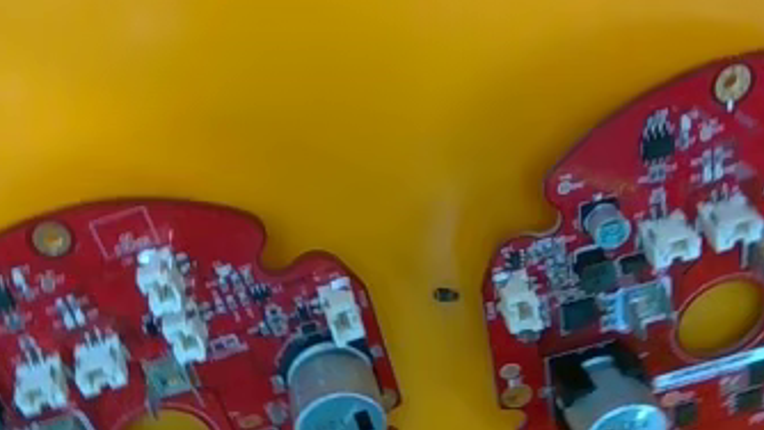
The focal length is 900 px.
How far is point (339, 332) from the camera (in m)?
0.16
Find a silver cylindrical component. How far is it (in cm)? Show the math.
Position in the image: (335, 403)
Edges: (290, 409), (381, 399)
Size in the image = √((381 - 290)² + (409 - 399)²) = 92 px
Actual size ≈ 1.6 cm
Distance = focal length · actual size / size in the image = 900 · 1.6 / 92 = 15.7 cm
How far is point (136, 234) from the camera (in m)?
0.15
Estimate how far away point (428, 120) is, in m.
0.16
